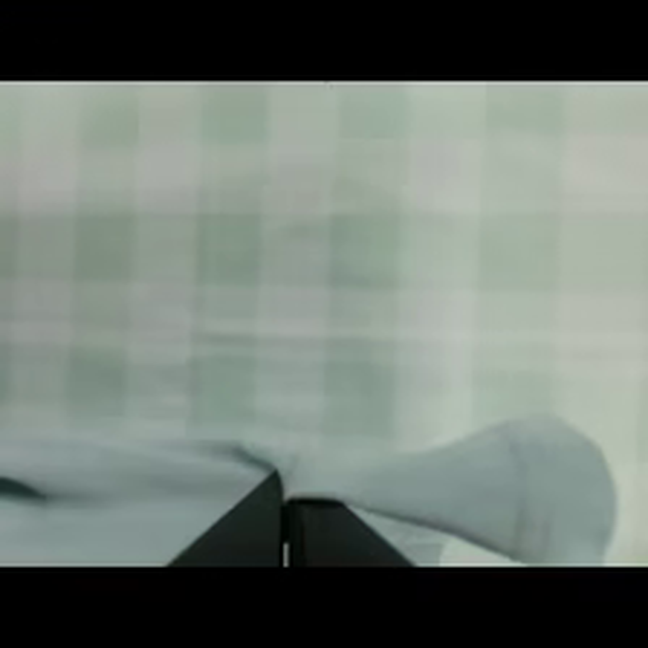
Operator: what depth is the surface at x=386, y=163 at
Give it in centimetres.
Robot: approx. 37.4 cm
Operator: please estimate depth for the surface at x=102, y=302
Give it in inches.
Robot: approx. 16.1 in
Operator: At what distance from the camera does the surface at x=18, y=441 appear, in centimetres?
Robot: approx. 41.9 cm
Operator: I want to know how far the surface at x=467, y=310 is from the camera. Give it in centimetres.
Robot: approx. 36.2 cm
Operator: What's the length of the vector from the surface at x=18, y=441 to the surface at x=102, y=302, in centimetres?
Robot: approx. 10.4 cm
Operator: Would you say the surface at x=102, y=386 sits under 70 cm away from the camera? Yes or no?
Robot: yes
